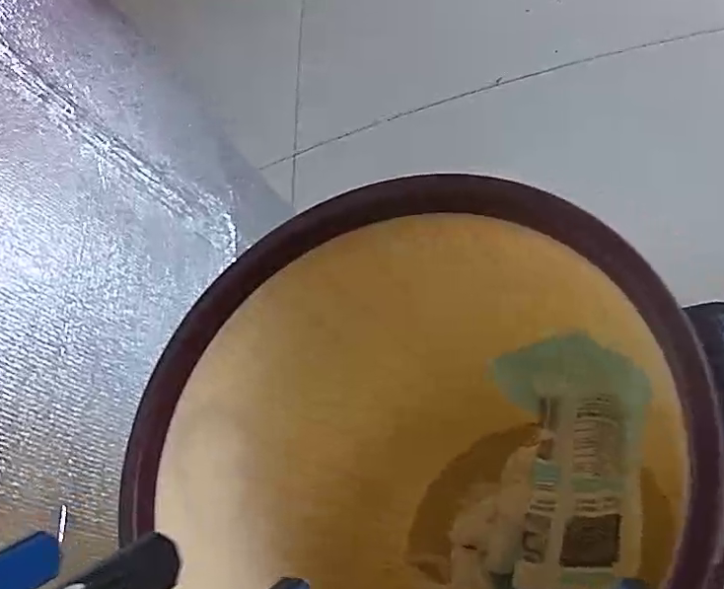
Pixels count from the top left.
Query: What's the distance to the green printed wrapper at (576, 506) from the camera position in centimetres?
Result: 34.7 centimeters
Query: What's the distance to point (632, 343) from the camera position in centimetres?
Result: 27.6 centimeters
Query: What's the distance to point (351, 119) from the camera position in centimetres?
Result: 112.4 centimeters
Query: What's the distance to point (562, 362) from the camera position in centimetres?
Result: 33.9 centimeters
Query: What's the distance to point (73, 484) from the camera position in centimetres?
Result: 37.7 centimeters
Query: What's the distance to point (483, 257) from the camera position in centimetres?
Result: 32.1 centimeters
Query: Give me the range from the camera to point (164, 453). Measure in centimetres.
Result: 32.3 centimeters
